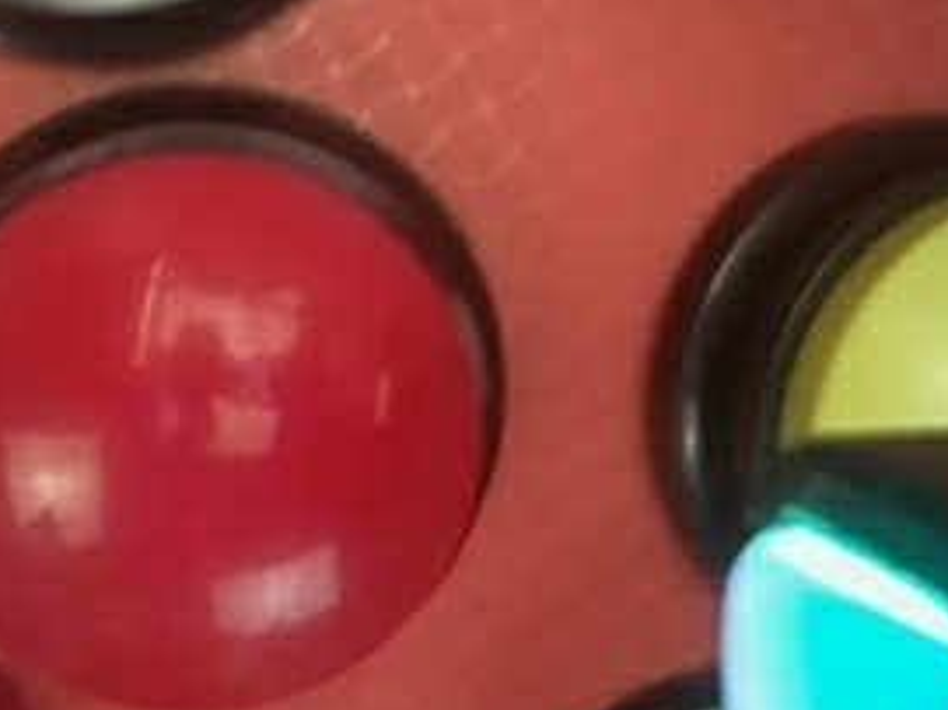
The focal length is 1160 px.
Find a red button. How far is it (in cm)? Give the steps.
Position in the image: (190, 386)
Endpoints: (194, 138), (194, 708)
Size in the image = 708 - 138 = 570 px
Physical size ≈ 6.9 cm
Depth = focal length × physical size / size in the image = 1160 × 6.9 / 570 = 14.0 cm
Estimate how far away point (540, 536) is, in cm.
17.7
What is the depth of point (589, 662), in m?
0.179
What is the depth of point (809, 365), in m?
0.147
